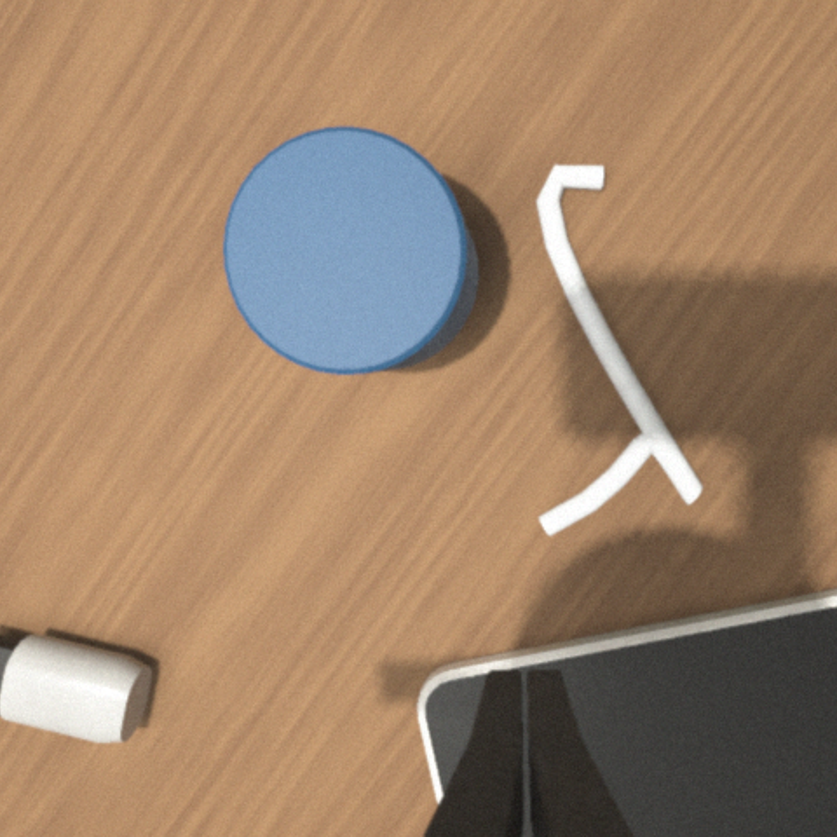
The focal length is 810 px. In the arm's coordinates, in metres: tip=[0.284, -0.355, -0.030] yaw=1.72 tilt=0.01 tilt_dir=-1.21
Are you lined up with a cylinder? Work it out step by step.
Cylinder: pixel (349, 253)
Going straight down, the gripper lands at: (524, 618)
Gap right in the image ≈ -0.035 m
Gap up in the image ≈ 0.092 m
Image right, in the arm's axes = (cos(yaw), sin(yaw)) = (cos(1.72), sin(1.72)) = (-0.149, 0.989)
Image up, in the arm's axes = (-sin(yaw), cos(yaw)) = (-0.989, -0.149)
Move = gap right × image right + gap up × image up = -0.035 × (-0.149, 0.989) + 0.092 × (-0.989, -0.149) = (-0.086, -0.048) m
Target = tip + move = (0.284, -0.355) + (-0.086, -0.048) = (0.198, -0.403) m
Length of the move = √((-0.086)² + (-0.048)²) = 0.098 m
Lined up (within 0.02 m)? 0.098 ≥ 0.02, so no
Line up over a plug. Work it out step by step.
Plug: pixel (54, 686)
Going straight down, the gripper lands at: (524, 618)
Gap right in the image ≈ -0.121 m
Gap up in the image ≈ -0.011 m
Image right, in the arm's axes = (cos(yaw), sin(yaw)) = (cos(1.72), sin(1.72)) = (-0.149, 0.989)
Image up, in the arm's axes = (-sin(yaw), cos(yaw)) = (-0.989, -0.149)
Move = gap right × image right + gap up × image up = -0.121 × (-0.149, 0.989) + (-0.011) × (-0.989, -0.149) = (0.029, -0.118) m
Target = tip + move = (0.284, -0.355) + (0.029, -0.118) = (0.313, -0.473) m
Length of the move = √(0.029² + (-0.118)²) = 0.122 m
Already lined up (within 0.02 m)? 0.122 ≥ 0.02, so no
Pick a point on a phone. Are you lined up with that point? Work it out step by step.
Phone: pixel (801, 714)
Going straight down, the gripper lands at: (524, 618)
Gap right in the image ≈ 0.071 m
Gap up in the image ≈ -0.024 m
Image right, in the arm's axes = (cos(yaw), sin(yaw)) = (cos(1.72), sin(1.72)) = (-0.149, 0.989)
Image up, in the arm's axes = (-sin(yaw), cos(yaw)) = (-0.989, -0.149)
Move = gap right × image right + gap up × image up = 0.071 × (-0.149, 0.989) + (-0.024) × (-0.989, -0.149) = (0.013, 0.074) m
Target = tip + move = (0.284, -0.355) + (0.013, 0.074) = (0.297, -0.281) m
Length of the move = √(0.013² + 0.074²) = 0.075 m
Lined up (within 0.02 m)? 0.075 ≥ 0.02, so no
